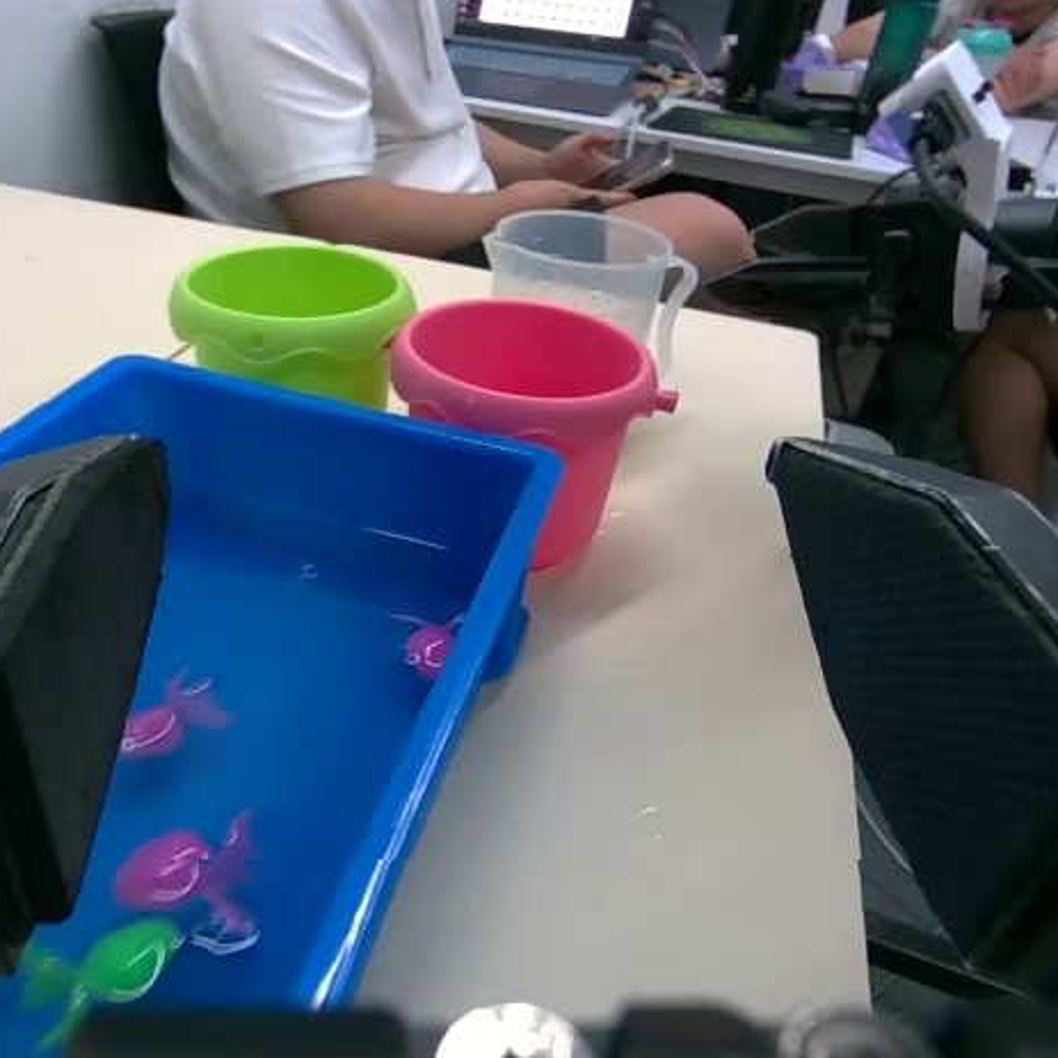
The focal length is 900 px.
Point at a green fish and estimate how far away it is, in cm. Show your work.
Position in the image: (126, 960)
Endpoints: (23, 998), (164, 969)
Size in pixels = sqrt((164 - 23)**2 + (998 - 969)**2) = 144 px
Real size ~ 3.3 cm
Distance from the camera = focal length * real size / size in pixels = 900 * 3.3 / 144 = 20.6 cm
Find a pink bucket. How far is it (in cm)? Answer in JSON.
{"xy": [529, 371], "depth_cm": 42.0}
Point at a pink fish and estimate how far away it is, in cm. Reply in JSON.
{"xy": [158, 727], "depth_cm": 28.1}
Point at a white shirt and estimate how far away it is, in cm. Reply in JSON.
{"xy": [305, 69], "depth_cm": 86.0}
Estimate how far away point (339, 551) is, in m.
0.36
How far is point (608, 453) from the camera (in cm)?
36.1
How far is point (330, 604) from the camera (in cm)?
35.1
